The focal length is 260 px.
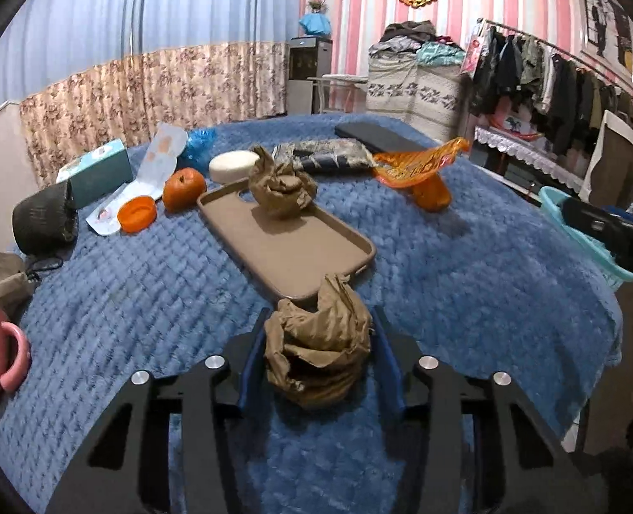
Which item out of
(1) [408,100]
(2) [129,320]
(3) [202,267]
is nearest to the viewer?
(2) [129,320]

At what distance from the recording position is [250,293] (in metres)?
0.150

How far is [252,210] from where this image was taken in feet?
0.681

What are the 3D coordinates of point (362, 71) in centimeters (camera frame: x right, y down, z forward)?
(47.3, -195.2, 217.0)

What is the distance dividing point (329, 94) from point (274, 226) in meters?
2.759

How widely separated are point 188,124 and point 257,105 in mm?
834

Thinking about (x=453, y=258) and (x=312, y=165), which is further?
(x=312, y=165)

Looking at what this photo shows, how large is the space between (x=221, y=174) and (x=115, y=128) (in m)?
2.181

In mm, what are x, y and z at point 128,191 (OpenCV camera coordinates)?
(-203, -68, 218)

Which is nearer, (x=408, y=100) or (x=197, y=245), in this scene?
(x=197, y=245)

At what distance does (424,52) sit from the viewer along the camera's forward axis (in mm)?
1357

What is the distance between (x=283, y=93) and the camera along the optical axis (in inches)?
102.27

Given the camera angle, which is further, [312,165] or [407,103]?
[407,103]

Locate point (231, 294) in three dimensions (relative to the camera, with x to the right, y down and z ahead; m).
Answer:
(-0.051, 0.023, 0.148)

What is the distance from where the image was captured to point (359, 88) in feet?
7.077

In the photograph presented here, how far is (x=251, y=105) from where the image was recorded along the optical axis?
7.983 ft

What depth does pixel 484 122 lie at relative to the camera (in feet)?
5.368

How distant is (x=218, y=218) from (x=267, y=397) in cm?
14.7

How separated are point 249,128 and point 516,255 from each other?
404 millimetres

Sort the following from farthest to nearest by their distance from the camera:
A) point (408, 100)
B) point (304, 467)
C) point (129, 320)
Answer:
point (408, 100)
point (129, 320)
point (304, 467)

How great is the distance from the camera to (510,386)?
55 millimetres

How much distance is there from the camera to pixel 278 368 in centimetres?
8.6

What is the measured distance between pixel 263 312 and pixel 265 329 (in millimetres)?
13
